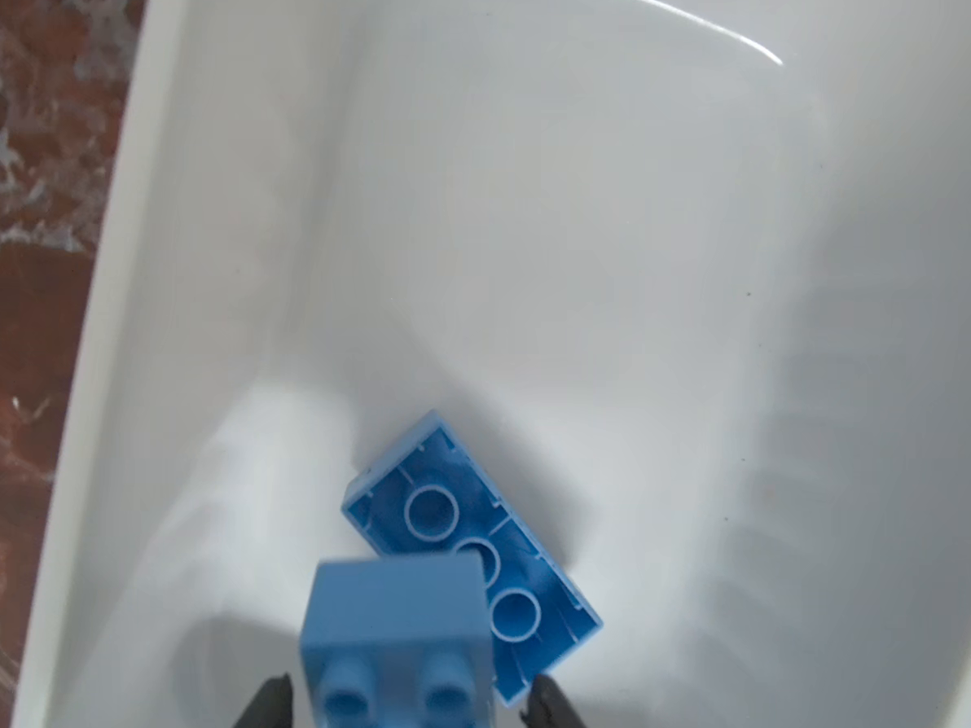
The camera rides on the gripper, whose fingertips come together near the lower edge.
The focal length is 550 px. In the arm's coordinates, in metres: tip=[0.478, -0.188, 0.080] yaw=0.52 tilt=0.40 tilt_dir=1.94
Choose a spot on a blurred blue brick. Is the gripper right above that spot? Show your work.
Blurred blue brick: pixel (390, 614)
Where the gripper would land: (406, 706)
Gap right in the image: about -0.003 m
Gap up in the image: about 0.018 m
Image right, in the arm's axes = (cos(yaw), sin(yaw)) = (cos(0.52), sin(0.52)) = (0.868, 0.497)
Image up, in the arm's axes = (-sin(yaw), cos(yaw)) = (-0.497, 0.868)
Move = gap right * image right + gap up * image up = -0.003 * (0.868, 0.497) + 0.018 * (-0.497, 0.868) = (-0.012, 0.014) m
New position = tip + move = (0.478, -0.188) + (-0.012, 0.014) = (0.466, -0.174) m
Distance to move = sqrt((-0.012)^2 + 0.014^2) = 0.018 m
Lined up (within 0.02 m)? 0.018 < 0.02, so yes
